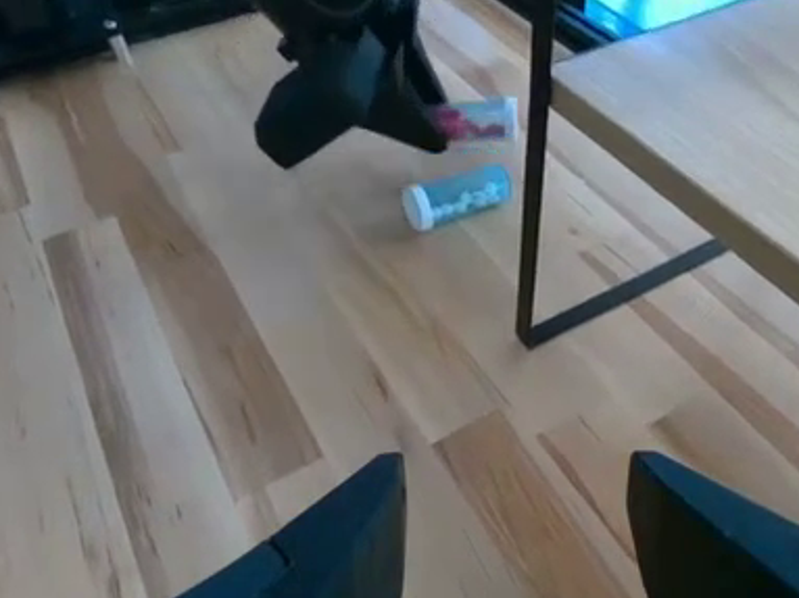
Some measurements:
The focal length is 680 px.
To center on the small bottle at pixel [443, 198], the arm must translate left.
In the gripper's forward direction, the gap from the tips to the small bottle at pixel [443, 198] measures 319 millimeters.
The vertical component of the small bottle at pixel [443, 198]'s offset from the gripper axis, in the wrist image, is 6 millimeters up.
